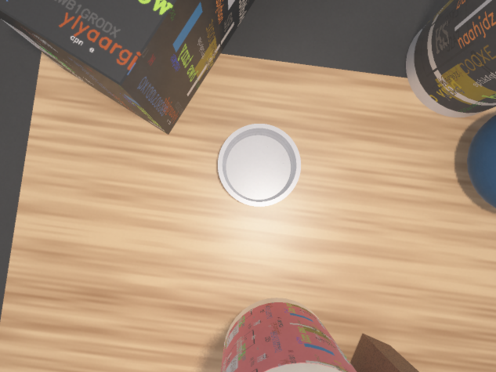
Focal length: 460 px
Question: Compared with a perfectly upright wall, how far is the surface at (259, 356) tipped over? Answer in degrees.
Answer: 0°

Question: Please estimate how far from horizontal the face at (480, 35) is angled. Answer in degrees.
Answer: 90°

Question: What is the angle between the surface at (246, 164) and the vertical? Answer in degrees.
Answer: 90°

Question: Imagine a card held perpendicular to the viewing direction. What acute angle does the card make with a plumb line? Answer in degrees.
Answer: 87°

